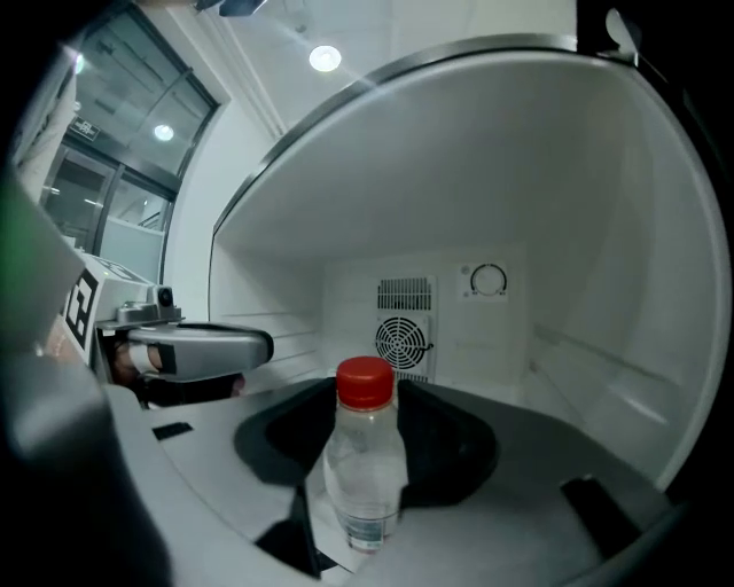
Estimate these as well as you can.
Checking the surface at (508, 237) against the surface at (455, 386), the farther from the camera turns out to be the surface at (455, 386).
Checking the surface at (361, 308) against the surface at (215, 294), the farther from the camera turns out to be the surface at (361, 308).
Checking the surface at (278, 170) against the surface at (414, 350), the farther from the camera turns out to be the surface at (414, 350).
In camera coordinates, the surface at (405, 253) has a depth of 0.258 m.
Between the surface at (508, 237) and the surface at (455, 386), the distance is 0.209 m.
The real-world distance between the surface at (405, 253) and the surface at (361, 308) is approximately 0.121 m.
